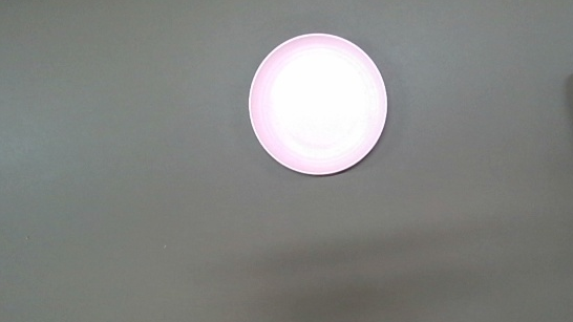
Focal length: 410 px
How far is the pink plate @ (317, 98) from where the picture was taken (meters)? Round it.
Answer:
0.59 meters
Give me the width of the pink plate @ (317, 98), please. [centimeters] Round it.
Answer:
20 centimeters
